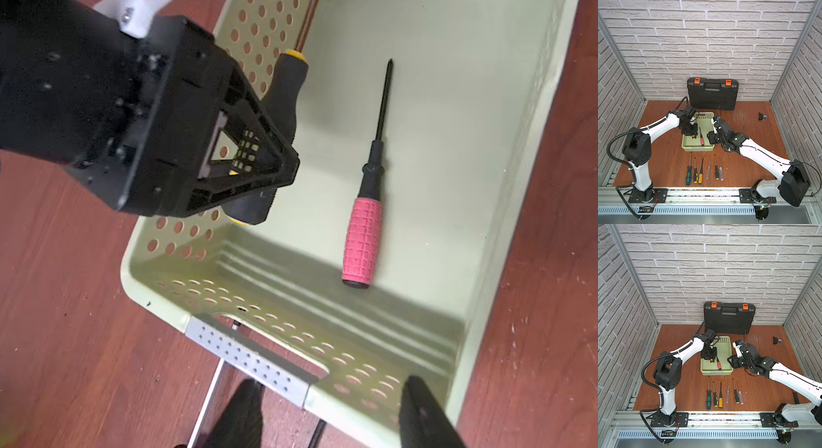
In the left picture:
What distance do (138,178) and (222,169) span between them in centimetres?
4.1

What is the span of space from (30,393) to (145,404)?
134mm

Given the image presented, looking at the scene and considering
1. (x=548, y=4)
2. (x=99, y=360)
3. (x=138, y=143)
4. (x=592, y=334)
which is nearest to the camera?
(x=138, y=143)

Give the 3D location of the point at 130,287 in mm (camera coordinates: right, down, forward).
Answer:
(-102, 35, 258)

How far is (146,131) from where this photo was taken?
0.135 meters

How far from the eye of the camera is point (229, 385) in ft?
1.017

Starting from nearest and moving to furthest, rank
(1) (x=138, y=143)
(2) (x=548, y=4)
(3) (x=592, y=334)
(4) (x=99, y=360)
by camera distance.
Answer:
1. (1) (x=138, y=143)
2. (3) (x=592, y=334)
3. (2) (x=548, y=4)
4. (4) (x=99, y=360)

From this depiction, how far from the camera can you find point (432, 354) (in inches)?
9.79

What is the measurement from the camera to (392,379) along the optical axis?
0.764ft

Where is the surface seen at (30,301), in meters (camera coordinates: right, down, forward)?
(-0.261, 0.069, 0.425)

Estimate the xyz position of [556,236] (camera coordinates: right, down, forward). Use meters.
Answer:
(0.157, 0.007, 0.226)

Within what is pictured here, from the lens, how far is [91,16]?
140 millimetres

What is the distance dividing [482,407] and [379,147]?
165 mm

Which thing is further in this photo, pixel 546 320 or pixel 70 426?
pixel 70 426

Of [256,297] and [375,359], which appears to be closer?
[375,359]

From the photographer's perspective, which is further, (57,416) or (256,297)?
(57,416)

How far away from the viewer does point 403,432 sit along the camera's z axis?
9.6cm

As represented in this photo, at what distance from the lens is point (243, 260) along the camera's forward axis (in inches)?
12.60

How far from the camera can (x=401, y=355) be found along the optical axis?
255 mm

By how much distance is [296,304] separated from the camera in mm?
293

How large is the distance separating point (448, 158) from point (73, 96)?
21.6 cm

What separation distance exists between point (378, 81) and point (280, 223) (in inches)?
5.02

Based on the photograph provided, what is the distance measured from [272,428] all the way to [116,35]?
0.248 meters
